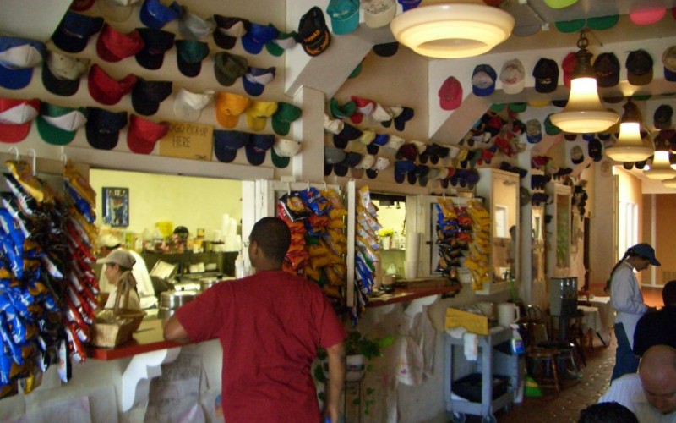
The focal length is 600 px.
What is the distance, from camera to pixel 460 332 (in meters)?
5.29

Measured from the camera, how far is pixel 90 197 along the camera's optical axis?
265 centimetres

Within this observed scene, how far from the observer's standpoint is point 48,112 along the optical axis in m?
2.62

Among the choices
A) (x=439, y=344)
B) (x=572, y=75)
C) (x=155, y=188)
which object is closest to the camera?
(x=572, y=75)

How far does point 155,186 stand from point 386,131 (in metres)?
2.85

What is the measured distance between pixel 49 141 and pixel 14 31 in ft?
1.54

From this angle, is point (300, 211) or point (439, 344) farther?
point (439, 344)

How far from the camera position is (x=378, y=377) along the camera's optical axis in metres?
4.56

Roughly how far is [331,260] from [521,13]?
6.12ft

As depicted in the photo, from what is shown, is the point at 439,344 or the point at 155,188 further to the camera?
the point at 155,188

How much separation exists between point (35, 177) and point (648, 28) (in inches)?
167

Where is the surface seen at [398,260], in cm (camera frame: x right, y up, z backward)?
(57, -47, -570)

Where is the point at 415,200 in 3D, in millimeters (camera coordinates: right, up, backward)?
(666, 98, -5184)

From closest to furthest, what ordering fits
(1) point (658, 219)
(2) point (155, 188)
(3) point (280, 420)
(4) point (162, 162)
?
1. (3) point (280, 420)
2. (4) point (162, 162)
3. (2) point (155, 188)
4. (1) point (658, 219)

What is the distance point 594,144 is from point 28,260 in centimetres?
713

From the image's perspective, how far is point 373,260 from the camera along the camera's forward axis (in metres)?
4.07

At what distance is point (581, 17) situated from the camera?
12.0ft

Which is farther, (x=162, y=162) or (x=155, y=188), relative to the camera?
(x=155, y=188)

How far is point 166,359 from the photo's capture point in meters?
2.81

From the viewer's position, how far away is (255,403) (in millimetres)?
2289

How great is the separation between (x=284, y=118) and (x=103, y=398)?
1868 millimetres

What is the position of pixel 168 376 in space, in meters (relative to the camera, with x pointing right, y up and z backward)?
(-0.89, -0.87, -3.18)

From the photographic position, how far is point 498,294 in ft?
21.3
